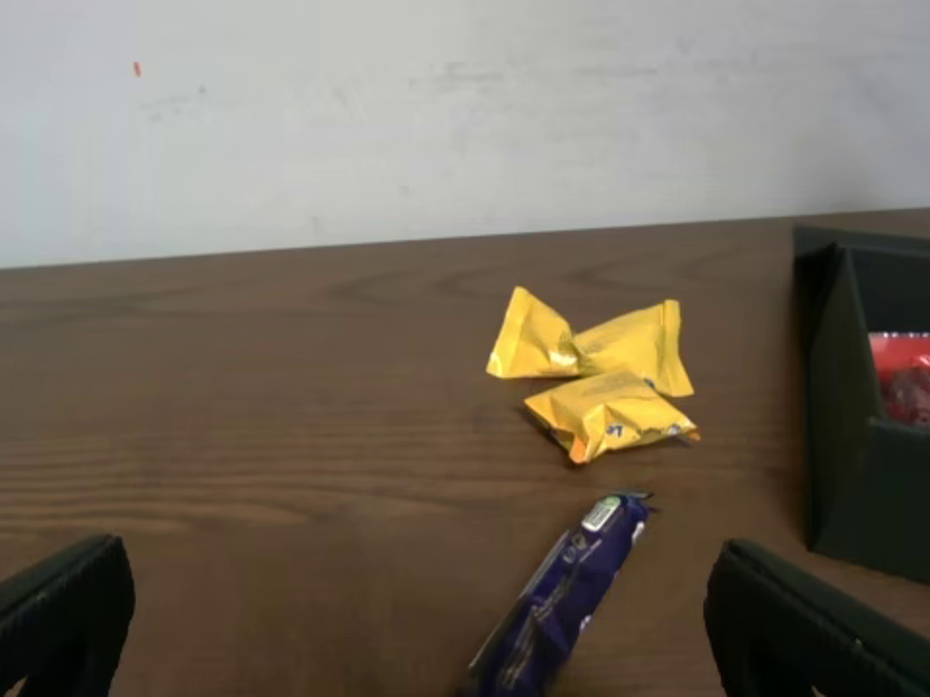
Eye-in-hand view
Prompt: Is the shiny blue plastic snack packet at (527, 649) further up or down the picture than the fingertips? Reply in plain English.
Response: In the picture, the shiny blue plastic snack packet at (527, 649) appears further down.

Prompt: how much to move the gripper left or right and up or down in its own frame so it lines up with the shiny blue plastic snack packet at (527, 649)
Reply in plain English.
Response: Aligning the claw with the shiny blue plastic snack packet at (527, 649) in the end effector's frame takes 43 mm right and 128 mm down.

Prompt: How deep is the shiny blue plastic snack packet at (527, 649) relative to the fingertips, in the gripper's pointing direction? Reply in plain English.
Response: Along the gripper's pointing direction, the shiny blue plastic snack packet at (527, 649) lies ahead of the fingertips by 88 mm.

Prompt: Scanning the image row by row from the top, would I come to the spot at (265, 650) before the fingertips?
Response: No.

